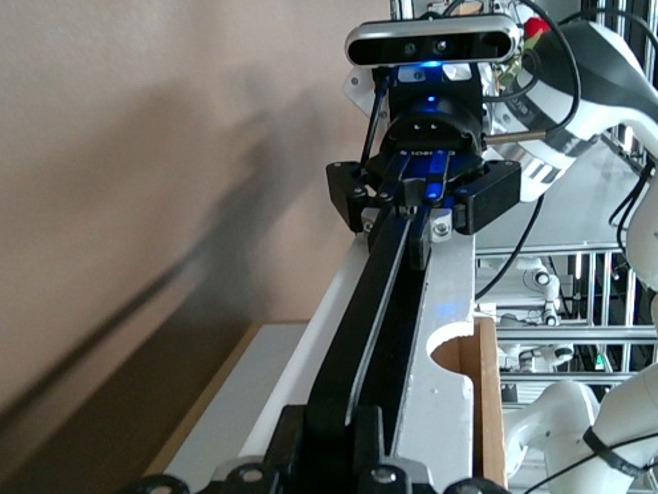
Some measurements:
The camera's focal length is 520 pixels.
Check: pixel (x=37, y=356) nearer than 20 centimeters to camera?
no
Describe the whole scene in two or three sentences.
A black robot gripper reaches in from the bottom of the view toward another robot arm's black gripper, which has a silver camera mounted above it and glowing blue lights. Between them is a white board-like piece with a rounded cutout, next to some wooden edges and a plain beige surface with dark shadows. On the right, white robot arms, cables and metal framing fill the background.
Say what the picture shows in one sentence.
It shows a wrist-level view of a black gripper facing another robot's gripper and camera, with a white board-like piece between them and more white robot arms behind.
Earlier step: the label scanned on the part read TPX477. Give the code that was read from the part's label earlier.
TPX477
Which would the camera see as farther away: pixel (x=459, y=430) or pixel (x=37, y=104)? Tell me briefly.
It's pixel (x=37, y=104).
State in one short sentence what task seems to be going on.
Two robot grippers seem to be working together around a white board-like piece, though the exact task isn't clear.
